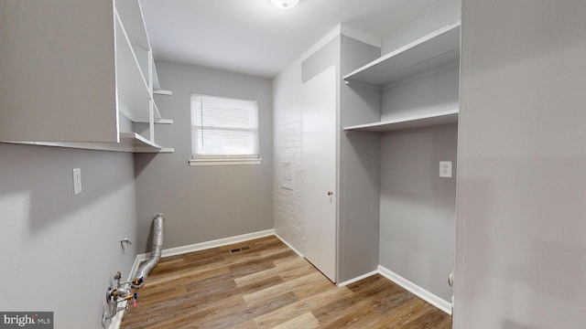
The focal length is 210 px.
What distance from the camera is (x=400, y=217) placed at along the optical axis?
2082 mm

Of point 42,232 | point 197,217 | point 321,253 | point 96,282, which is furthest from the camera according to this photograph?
point 197,217

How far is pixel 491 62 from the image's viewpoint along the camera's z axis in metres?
0.52

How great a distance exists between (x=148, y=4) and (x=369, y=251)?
302 cm

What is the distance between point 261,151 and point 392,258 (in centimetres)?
222

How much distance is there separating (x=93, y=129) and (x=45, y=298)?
692 millimetres

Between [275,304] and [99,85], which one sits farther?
[275,304]

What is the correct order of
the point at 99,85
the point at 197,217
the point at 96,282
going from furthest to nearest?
the point at 197,217 > the point at 96,282 > the point at 99,85

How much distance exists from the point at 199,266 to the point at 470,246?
2651mm

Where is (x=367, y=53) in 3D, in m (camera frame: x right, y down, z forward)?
(0.75, -1.12, 2.12)

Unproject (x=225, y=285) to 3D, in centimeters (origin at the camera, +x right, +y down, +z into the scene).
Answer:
(-67, 121, 211)

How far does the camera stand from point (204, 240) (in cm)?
293

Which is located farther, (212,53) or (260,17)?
(212,53)

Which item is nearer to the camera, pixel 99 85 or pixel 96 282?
pixel 99 85

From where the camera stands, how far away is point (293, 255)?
8.95ft

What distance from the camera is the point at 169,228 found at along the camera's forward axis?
274 centimetres

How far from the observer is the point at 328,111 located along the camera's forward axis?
214cm

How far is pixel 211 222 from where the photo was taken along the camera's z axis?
2.97m

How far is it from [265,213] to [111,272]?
2.04 meters

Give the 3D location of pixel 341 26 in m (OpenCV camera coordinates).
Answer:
(0.45, -1.28, 1.96)

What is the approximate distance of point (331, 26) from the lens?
6.53ft

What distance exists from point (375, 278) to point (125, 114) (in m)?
3.04

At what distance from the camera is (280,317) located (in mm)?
1684
